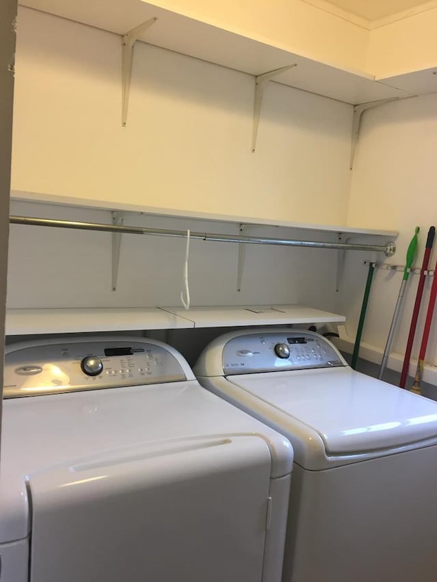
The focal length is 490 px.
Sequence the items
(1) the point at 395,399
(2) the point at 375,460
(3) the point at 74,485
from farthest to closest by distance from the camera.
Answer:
1. (1) the point at 395,399
2. (2) the point at 375,460
3. (3) the point at 74,485

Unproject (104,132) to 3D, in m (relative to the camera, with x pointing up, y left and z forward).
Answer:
(0.58, 0.42, 1.80)

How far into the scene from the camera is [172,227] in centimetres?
202

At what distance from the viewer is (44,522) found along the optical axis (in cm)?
99

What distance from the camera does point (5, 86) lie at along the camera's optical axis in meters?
0.52

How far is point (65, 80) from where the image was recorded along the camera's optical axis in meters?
1.71

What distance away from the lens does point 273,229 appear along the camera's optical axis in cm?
229

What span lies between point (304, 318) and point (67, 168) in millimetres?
1112

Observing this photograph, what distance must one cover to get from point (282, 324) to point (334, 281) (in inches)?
20.2

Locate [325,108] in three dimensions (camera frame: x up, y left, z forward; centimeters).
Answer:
(87, -51, 235)

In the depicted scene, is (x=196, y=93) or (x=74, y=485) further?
(x=196, y=93)

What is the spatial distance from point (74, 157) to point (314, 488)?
4.44ft

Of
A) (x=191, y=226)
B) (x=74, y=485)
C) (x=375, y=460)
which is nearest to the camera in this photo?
(x=74, y=485)

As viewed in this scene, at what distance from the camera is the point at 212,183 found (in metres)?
2.08

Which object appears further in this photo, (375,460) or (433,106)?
(433,106)

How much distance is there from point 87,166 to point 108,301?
518 millimetres

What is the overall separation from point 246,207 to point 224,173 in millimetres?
185

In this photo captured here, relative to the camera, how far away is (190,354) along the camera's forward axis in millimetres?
2176

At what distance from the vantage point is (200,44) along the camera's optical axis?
1.80 metres

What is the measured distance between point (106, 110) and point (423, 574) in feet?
6.46

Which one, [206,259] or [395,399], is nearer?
[395,399]

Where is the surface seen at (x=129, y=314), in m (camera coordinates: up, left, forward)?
(-0.09, 0.33, 1.81)

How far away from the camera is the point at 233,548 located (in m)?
1.24
